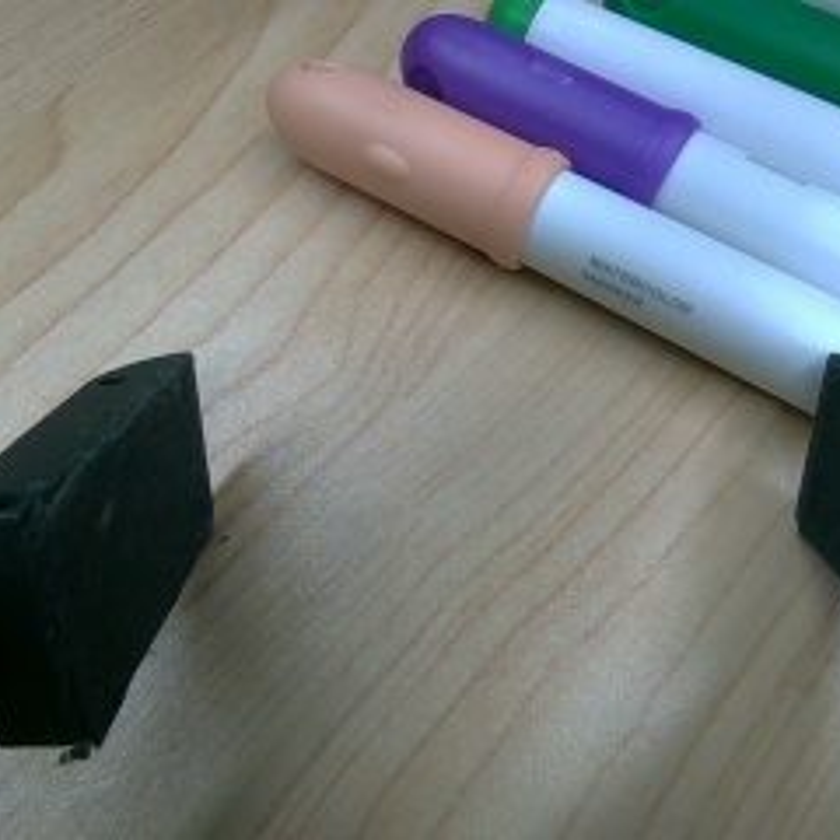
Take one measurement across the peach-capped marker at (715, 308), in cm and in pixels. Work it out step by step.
True span ≈ 1.4 cm
Opposite edges: (696, 350), (743, 252)
Apparent span = sqrt((743 - 696)^2 + (350 - 252)^2) = 109 px
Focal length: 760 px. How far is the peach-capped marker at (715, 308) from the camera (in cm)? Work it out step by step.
Distance from the camera = focal length * true span / apparent span = 760 * 1.4 / 109 = 9.8 cm
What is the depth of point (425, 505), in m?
0.102
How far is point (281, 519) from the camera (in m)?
0.100
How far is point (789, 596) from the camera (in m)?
0.097
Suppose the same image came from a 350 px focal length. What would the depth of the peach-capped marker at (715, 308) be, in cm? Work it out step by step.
Distance from the camera = focal length * true span / apparent span = 350 * 1.4 / 109 = 4.5 cm
